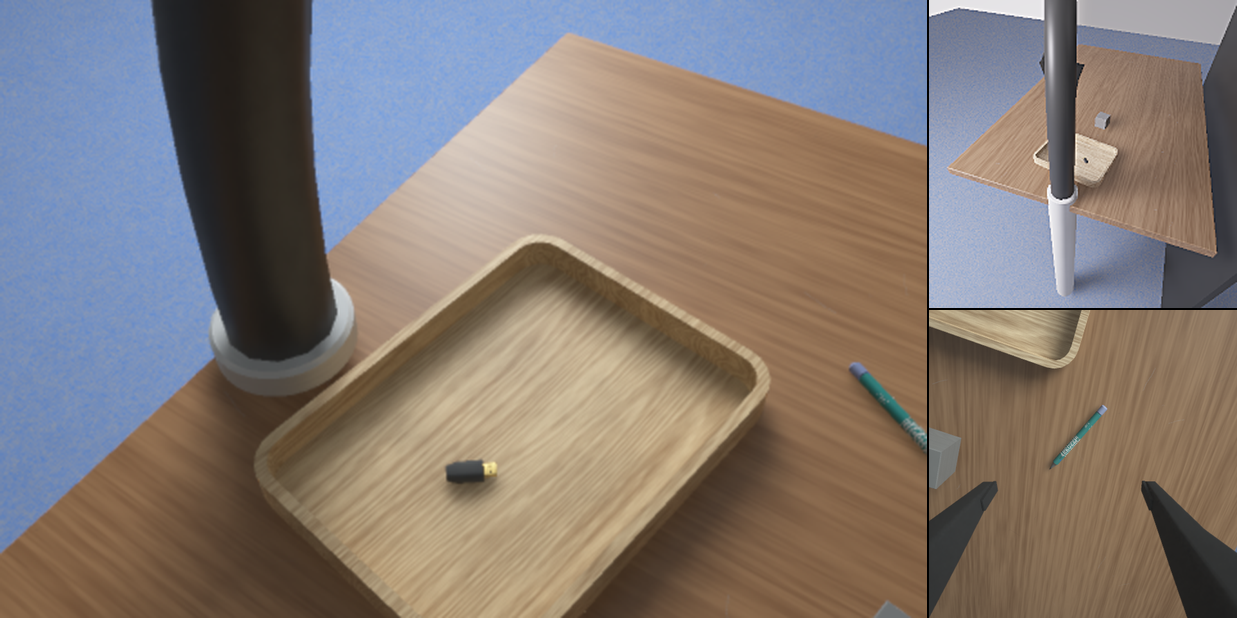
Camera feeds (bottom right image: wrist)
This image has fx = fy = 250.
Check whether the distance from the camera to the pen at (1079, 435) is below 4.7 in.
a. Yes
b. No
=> b
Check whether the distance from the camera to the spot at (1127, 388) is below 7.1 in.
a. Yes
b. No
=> b
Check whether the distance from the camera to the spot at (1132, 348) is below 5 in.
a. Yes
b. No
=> b
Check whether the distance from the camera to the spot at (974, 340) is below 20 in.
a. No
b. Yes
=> b
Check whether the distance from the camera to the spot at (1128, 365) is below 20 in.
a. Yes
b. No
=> a
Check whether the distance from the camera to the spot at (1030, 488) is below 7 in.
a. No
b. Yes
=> a
